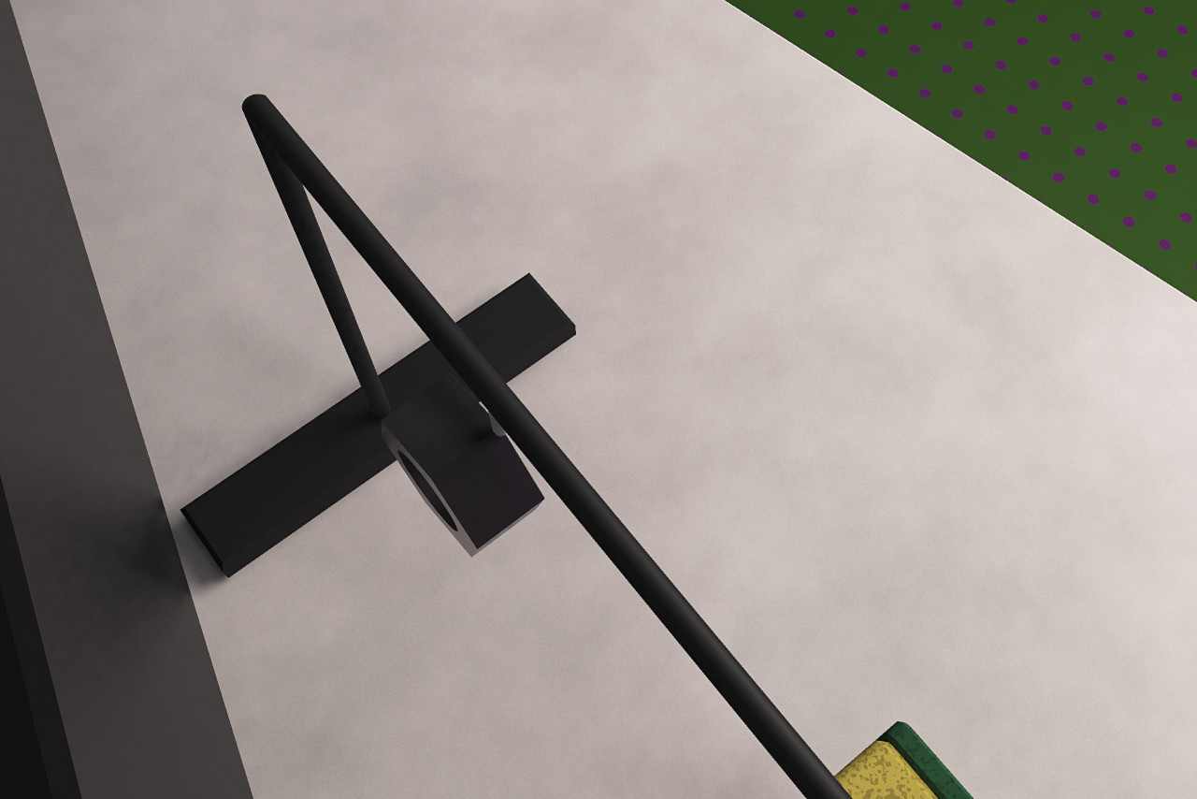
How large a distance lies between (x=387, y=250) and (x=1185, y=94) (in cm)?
155.7

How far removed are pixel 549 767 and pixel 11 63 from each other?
1.171 feet

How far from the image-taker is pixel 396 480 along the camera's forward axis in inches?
19.26

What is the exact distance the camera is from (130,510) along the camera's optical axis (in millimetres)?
429

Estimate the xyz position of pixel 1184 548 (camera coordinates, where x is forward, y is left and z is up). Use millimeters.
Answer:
(474, -214, -55)

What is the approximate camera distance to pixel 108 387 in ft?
1.546

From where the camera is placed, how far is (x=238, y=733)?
451 millimetres

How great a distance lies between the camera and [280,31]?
57.8 centimetres

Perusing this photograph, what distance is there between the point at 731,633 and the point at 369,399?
155 millimetres

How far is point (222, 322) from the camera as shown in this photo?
51.8cm

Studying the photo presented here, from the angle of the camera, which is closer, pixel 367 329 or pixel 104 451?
pixel 104 451

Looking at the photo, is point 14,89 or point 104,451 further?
point 14,89

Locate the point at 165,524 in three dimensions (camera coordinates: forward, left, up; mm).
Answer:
(476, 159, -46)

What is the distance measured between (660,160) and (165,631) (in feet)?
0.903

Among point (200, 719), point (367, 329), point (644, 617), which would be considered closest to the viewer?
point (200, 719)

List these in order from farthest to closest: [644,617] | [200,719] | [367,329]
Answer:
[367,329] > [644,617] > [200,719]

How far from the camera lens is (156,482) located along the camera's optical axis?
490 mm

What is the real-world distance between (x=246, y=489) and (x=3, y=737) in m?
0.117

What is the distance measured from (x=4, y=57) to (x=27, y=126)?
3.3 centimetres

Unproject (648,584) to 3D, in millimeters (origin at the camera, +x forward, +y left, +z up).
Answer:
(263, -10, -37)

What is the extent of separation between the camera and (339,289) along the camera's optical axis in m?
0.398

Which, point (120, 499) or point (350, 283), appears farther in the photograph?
point (350, 283)

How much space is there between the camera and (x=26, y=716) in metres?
0.452
